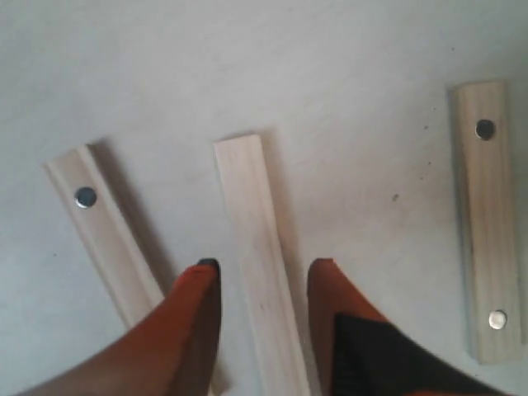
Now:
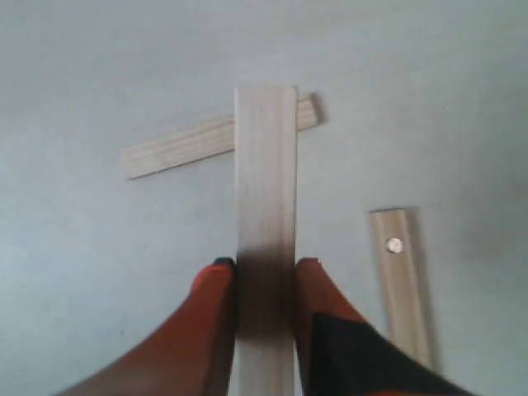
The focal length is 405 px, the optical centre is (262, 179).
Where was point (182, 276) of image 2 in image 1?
out of view
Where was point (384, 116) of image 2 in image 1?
[23, 26]
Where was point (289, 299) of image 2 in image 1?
on the gripper
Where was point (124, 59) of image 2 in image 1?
out of view
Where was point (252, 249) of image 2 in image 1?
moved
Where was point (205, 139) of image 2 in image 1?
out of view
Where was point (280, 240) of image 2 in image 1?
moved
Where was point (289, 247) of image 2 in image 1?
moved
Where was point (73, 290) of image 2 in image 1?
out of view
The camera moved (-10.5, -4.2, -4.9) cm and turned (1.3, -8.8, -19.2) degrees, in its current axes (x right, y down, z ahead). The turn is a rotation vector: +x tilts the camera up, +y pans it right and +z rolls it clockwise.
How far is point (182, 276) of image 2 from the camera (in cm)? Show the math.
Same point in image 1: out of view, so can't triangulate
Estimated depth ≈ 21.8 cm
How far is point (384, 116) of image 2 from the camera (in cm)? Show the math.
Same point in image 1: (23, 26)
Lens distortion: small
With the camera's turn undone = (23, 26) rotated by (-1.3, 8.8, 19.2) degrees = (157, -9)
Parallax in x = 157 − 384 = -227 px
Pixels from centre = 157 − 262 = -105 px
Depth = (focal length × move right − pixels from centre × move ahead) ÷ parallax = (405 × (-10.5) − (-105) × (-4.9)) ÷ (-227) = (-4252.5 − 514.5) ÷ (-227) = -4767 ÷ (-227) = 21.0 cm
